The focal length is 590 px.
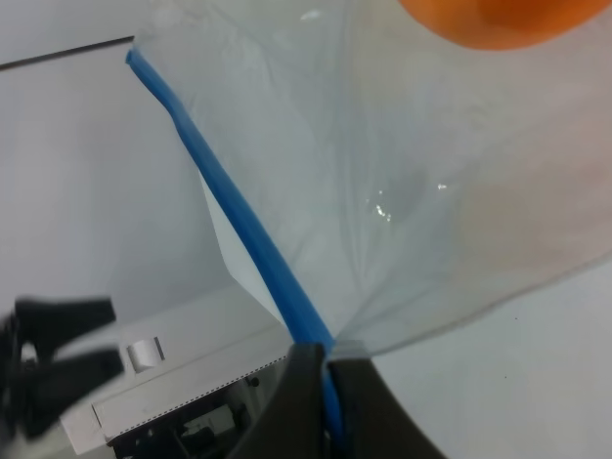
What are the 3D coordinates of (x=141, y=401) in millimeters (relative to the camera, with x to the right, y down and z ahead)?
(-354, 370, 1270)

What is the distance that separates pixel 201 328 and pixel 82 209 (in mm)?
523

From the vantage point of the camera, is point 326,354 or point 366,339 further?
point 366,339

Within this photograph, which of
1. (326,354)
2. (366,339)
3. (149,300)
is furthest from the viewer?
(149,300)

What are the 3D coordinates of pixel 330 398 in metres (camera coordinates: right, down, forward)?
(0.004, 0.028, 0.099)

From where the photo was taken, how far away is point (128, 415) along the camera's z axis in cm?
127.6

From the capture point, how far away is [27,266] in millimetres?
780

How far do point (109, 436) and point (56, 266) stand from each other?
62.9cm

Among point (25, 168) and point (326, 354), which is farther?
point (25, 168)

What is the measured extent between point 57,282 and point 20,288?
0.150ft

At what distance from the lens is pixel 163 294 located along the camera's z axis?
0.899 m

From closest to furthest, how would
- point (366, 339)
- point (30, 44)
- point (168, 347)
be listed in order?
point (366, 339), point (30, 44), point (168, 347)

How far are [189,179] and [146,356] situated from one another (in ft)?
1.811

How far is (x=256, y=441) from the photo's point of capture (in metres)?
0.082

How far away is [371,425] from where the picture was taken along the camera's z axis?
85 mm

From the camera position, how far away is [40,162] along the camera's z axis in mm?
716

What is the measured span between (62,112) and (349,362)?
0.678 m

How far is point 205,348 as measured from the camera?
4.139 ft

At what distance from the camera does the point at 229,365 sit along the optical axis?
1.316m

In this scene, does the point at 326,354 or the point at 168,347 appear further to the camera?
the point at 168,347

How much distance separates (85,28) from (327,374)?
0.659m

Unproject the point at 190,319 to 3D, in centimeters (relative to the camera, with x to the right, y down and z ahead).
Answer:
(-23.7, 18.5, 120.4)

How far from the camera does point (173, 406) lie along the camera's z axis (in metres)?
1.305
